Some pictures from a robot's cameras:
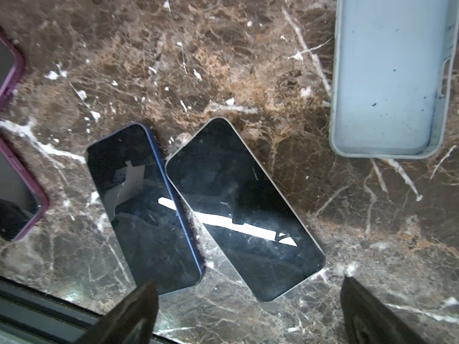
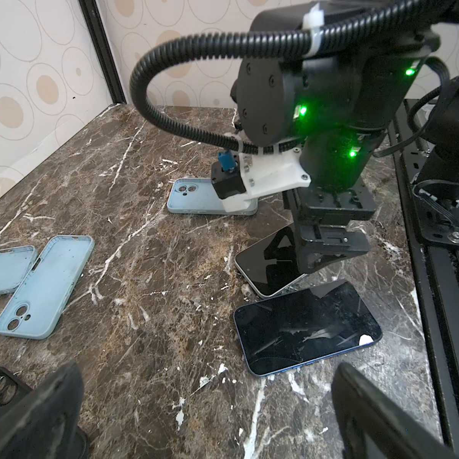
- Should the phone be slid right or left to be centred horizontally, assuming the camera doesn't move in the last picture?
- left
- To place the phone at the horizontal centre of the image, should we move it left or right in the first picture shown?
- right
